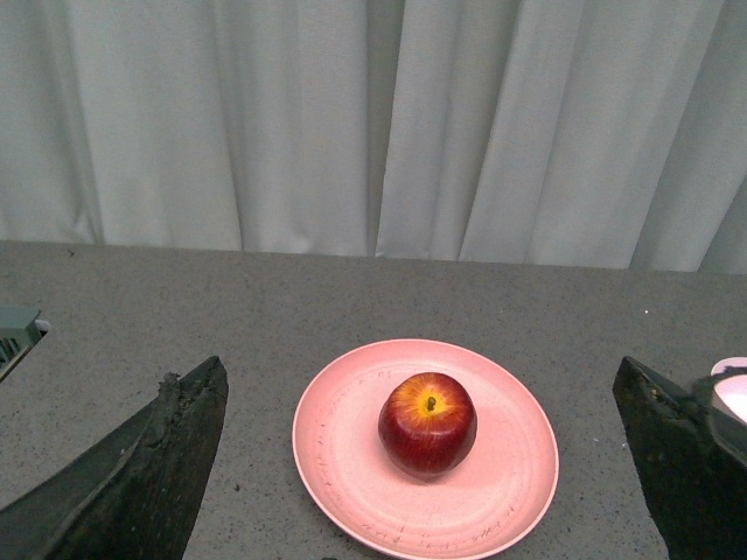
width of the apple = 79 millimetres
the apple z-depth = 352 millimetres
